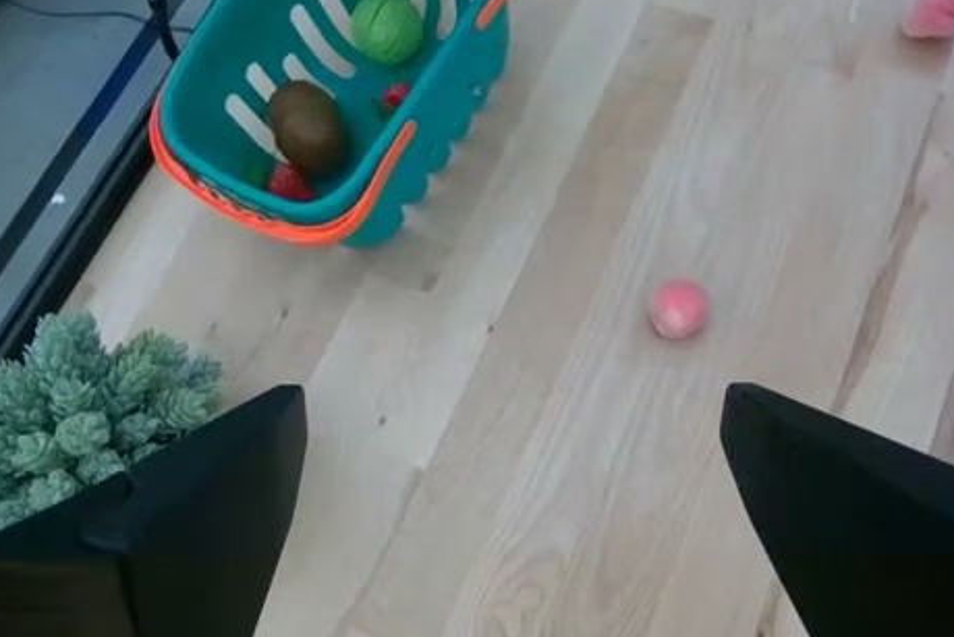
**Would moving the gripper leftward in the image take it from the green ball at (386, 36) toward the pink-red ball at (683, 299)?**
no

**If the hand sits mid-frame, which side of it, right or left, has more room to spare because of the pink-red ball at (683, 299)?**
left

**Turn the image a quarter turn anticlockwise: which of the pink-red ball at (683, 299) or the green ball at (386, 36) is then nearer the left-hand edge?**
the green ball

